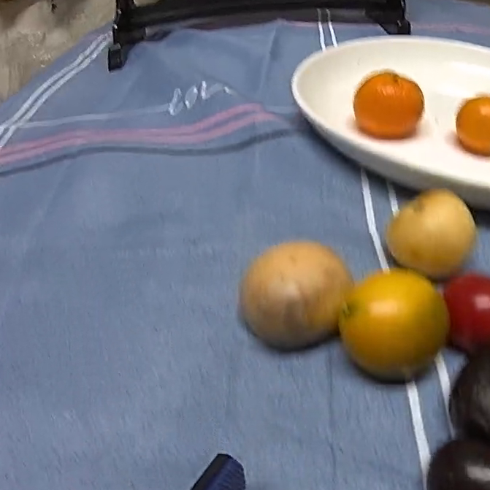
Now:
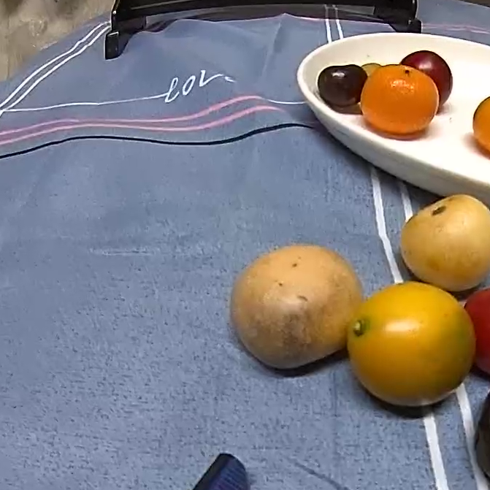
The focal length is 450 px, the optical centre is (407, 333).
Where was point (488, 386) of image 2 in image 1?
[463, 360]
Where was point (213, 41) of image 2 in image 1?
[212, 51]
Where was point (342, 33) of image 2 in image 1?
[335, 38]
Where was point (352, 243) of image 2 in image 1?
[345, 239]
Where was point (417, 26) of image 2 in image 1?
[407, 27]
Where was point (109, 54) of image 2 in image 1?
[112, 66]
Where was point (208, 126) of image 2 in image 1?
[212, 136]
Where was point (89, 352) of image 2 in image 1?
[115, 342]
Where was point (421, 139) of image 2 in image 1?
[408, 140]
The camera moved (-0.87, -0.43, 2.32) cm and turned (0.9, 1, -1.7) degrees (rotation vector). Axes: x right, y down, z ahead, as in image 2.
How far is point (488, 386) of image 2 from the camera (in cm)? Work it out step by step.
Match in image 1: (463, 360)
Lens distortion: small
Without the rotation = (463, 360) rotated by (-0.9, -1, 1.7) degrees = (454, 369)
Parallax in x = 454 - 488 = -34 px
Pixels from centre = 454 - 407 = 47 px
Depth = (focal length * move right - pixels from centre * move ahead) / parallax = (450 * (-0.87) - 47 * 2.32) / (-34) = (-391.5 - 109.04) / (-34) = -500.54 / (-34) = 14.7 cm
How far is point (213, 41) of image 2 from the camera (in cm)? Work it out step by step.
Match in image 1: (212, 51)
Lens distortion: too large to triangulate
Estimated depth: about 33.4 cm
